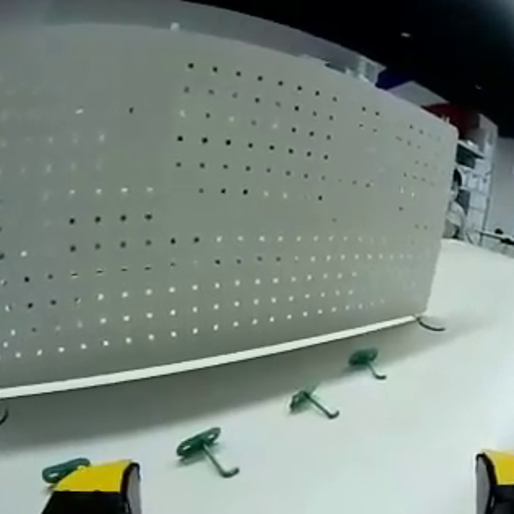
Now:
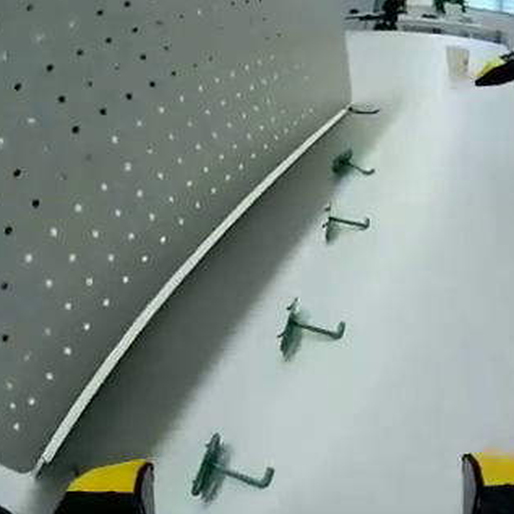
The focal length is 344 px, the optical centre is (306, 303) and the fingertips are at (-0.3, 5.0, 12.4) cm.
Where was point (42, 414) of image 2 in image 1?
[33, 367]
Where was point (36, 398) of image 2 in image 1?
[44, 352]
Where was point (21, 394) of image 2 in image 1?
[31, 344]
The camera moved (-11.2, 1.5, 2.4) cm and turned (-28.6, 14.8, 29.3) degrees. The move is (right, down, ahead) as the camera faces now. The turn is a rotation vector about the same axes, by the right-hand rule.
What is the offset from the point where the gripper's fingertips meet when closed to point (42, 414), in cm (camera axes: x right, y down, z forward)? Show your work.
In image 1: (33, 367)
Lens distortion: too large to triangulate
Depth by eye ≈ 20.2 cm
Right of the camera ≈ -20.9 cm
Down from the camera ≈ 8.8 cm
From the fingertips = (right, down, depth) - fingertips = (-20.9, 8.8, 20.2) - (-0.3, 5.0, 12.4) = (-20.6, 3.8, 7.8) cm
Between the fingers? no
